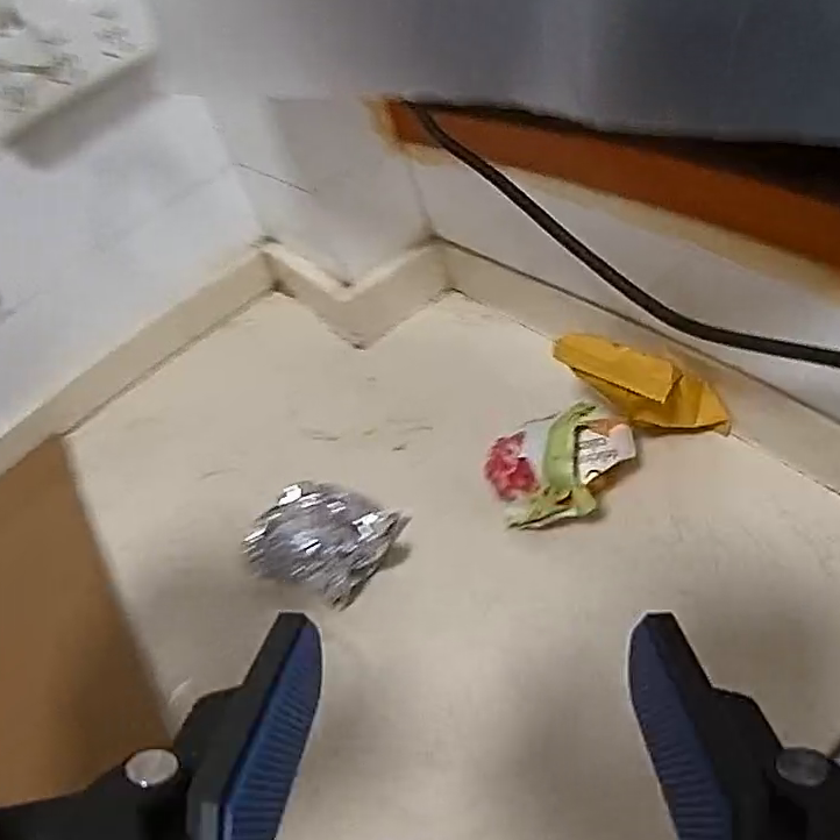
Would a robot that believes the yellow wrapper at pixel column 643, row 381 is further right than the crumpled foil ball at pixel column 324, row 541 in this view be mistaken? -> no
If a printed copy of the photo were rotated by 180 degrees twice, where would the yellow wrapper at pixel column 643, row 381 be, left or right? -> right
If a banner gradually covered the image from the top down, which of the crumpled foil ball at pixel column 324, row 541 or the yellow wrapper at pixel column 643, row 381 would be hidden first? -> the yellow wrapper
